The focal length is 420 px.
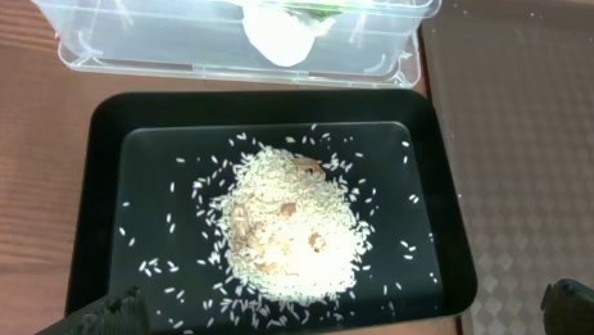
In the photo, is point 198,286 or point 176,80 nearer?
point 198,286

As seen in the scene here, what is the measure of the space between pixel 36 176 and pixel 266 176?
17.4 centimetres

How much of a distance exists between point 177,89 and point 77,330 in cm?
32.0

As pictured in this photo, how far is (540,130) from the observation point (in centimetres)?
39.1

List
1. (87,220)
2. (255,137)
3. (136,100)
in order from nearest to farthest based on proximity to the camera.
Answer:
(87,220) → (136,100) → (255,137)

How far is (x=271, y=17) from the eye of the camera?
318 mm

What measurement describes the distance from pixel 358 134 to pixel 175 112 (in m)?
0.156

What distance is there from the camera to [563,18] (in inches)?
17.93

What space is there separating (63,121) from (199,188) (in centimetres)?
12.7

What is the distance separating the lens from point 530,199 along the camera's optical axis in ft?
1.181

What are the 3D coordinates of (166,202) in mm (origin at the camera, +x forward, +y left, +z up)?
(335, 100, -26)

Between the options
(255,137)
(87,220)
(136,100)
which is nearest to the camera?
(87,220)

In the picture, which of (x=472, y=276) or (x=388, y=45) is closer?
(x=472, y=276)

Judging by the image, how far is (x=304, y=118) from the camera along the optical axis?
0.370 meters

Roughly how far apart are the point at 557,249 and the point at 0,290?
42.9 cm

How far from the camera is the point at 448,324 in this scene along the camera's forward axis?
1.031ft

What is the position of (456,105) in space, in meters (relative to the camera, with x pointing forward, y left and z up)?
(0.395, -0.157, 0.061)

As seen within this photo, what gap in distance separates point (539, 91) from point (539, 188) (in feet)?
0.370

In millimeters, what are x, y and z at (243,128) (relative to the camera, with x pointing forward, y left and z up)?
(367, 45, 34)

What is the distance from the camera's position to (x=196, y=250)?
322 millimetres

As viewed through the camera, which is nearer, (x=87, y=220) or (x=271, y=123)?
(x=87, y=220)

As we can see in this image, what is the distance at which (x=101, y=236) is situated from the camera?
31.0 centimetres

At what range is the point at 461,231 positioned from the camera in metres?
0.316
